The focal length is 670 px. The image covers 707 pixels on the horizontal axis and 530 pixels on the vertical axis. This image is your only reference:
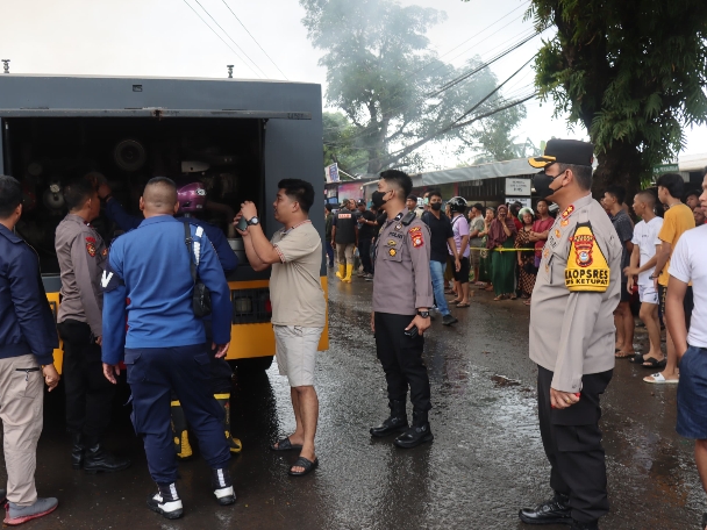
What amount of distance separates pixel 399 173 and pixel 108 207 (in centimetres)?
232

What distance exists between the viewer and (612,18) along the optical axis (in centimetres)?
844

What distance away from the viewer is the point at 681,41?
8.36 m

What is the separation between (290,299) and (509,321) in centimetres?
635

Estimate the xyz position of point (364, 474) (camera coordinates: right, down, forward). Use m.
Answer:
(0.07, 1.31, 4.17)

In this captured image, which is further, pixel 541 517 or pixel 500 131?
pixel 500 131

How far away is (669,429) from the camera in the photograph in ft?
16.5

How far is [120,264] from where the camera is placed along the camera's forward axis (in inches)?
140

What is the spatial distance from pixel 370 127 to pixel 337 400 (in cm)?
3165

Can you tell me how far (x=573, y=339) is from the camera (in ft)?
9.86

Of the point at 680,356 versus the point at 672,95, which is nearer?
the point at 680,356

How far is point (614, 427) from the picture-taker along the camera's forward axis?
5.08 metres

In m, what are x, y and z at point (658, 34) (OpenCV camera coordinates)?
(3.84, -2.91, 8.55)

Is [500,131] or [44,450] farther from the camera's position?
[500,131]

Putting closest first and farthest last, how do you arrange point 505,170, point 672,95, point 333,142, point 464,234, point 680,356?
point 680,356, point 672,95, point 464,234, point 505,170, point 333,142

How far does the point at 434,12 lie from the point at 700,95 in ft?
99.4

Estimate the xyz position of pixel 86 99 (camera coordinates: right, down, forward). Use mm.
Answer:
(-1823, -1132, 4498)

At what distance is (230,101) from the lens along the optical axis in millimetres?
4769

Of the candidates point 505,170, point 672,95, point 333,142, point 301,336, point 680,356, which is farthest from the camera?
point 333,142

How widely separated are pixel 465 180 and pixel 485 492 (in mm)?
12548

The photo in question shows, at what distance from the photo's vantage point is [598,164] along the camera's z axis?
10.0m

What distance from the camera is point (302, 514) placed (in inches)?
144

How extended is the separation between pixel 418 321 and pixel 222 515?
1.75 meters
